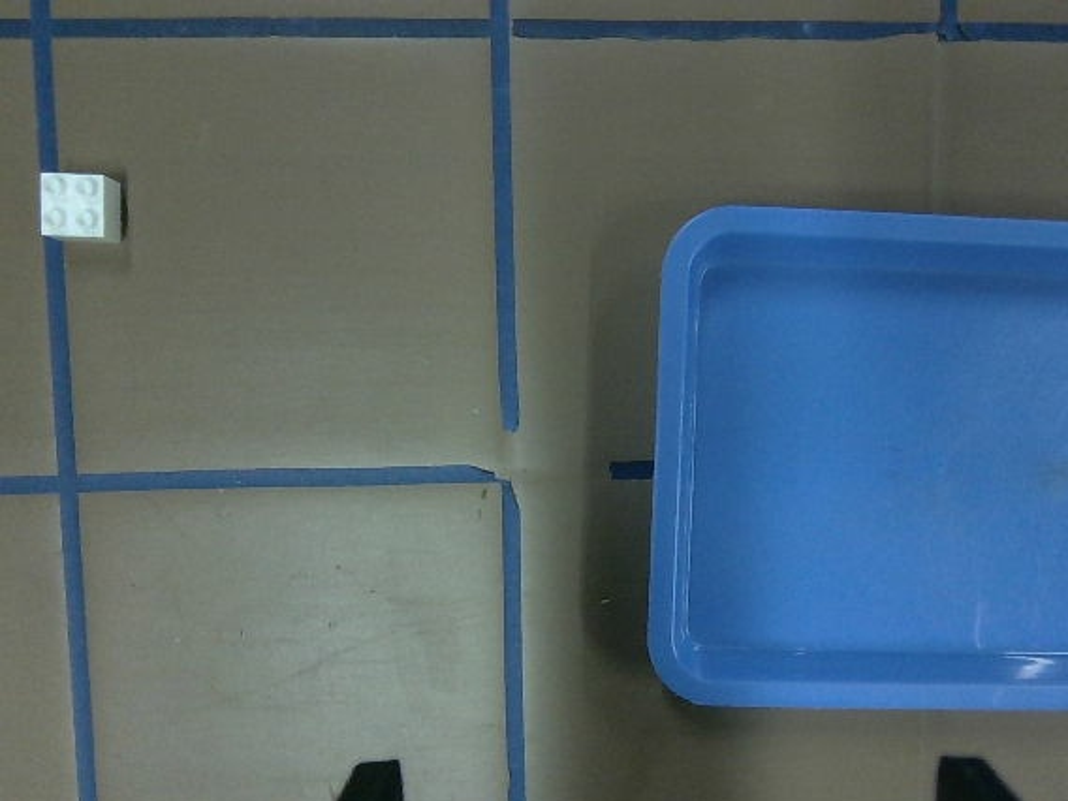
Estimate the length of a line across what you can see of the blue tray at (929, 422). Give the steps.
True size ≈ 26.3 cm
Edges: (924, 706), (938, 217)
Apparent size = √((938 - 924)² + (706 - 217)²) = 489 px
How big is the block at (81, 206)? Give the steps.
True size ≈ 3.3 cm
Edges: (81, 173), (81, 239)
Apparent size = 239 - 173 = 66 px
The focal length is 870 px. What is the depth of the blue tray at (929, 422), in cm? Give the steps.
Depth = focal length · true size / apparent size = 870 · 26.3 / 489 = 46.8 cm
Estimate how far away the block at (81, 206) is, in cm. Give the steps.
Depth = focal length · true size / apparent size = 870 · 3.3 / 66 = 43.5 cm
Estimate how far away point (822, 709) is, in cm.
50.7
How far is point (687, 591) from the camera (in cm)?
49.5
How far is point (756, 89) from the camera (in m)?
0.478
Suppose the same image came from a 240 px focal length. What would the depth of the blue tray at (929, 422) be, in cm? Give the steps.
Depth = focal length · true size / apparent size = 240 · 26.3 / 489 = 12.9 cm
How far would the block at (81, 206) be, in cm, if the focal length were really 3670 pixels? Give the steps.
Depth = focal length · true size / apparent size = 3670 · 3.3 / 66 = 183.5 cm
